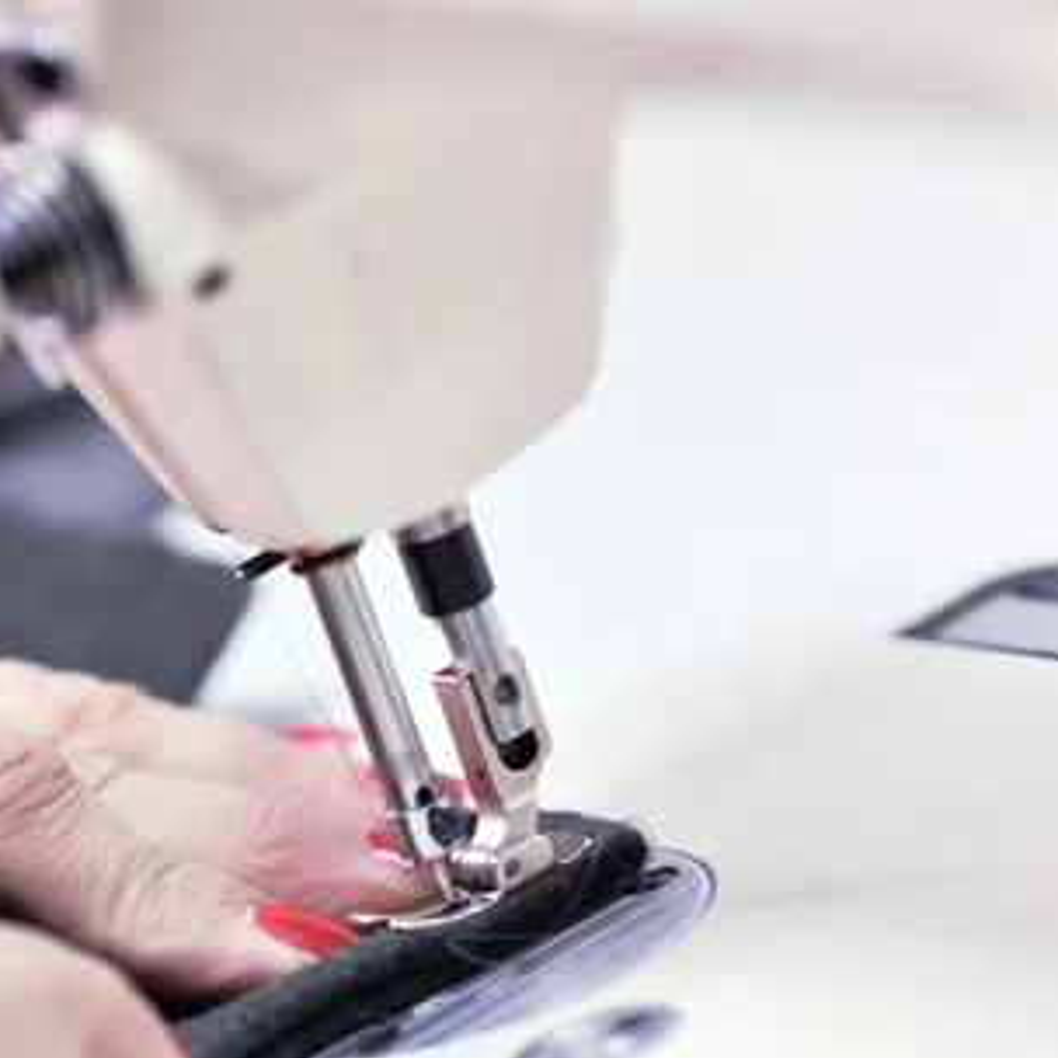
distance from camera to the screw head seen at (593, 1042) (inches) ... 16.3
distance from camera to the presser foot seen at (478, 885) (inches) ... 17.9
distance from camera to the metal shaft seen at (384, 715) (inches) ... 17.5
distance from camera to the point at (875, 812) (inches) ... 18.1
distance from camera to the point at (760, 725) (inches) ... 19.4
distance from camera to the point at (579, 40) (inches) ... 15.9
